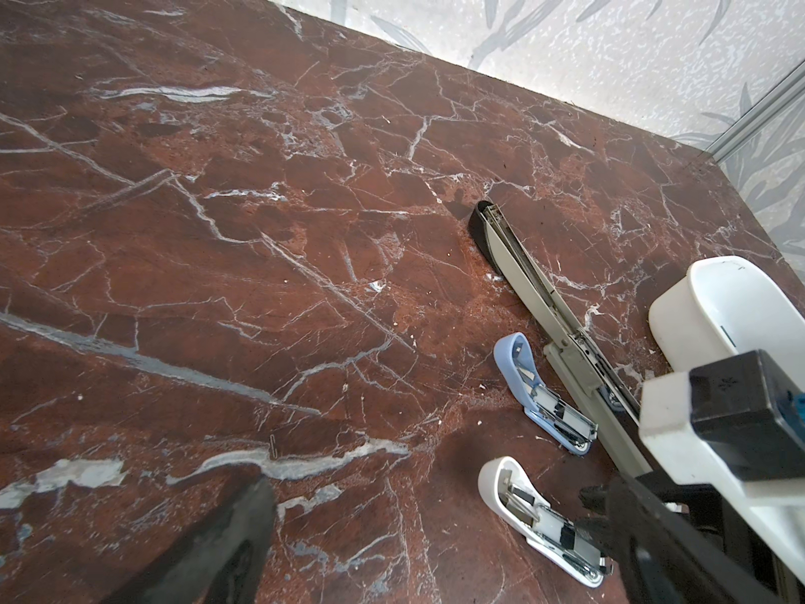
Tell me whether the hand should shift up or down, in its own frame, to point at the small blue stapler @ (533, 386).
down
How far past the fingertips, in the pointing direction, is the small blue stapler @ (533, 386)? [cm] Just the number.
14.0
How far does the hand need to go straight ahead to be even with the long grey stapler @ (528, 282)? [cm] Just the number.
20.7
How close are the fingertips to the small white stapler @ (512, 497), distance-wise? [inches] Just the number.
5.3
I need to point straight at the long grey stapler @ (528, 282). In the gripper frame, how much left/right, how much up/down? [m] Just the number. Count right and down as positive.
0.080, 0.031
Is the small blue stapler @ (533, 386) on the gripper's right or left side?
right
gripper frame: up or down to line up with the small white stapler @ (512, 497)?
down
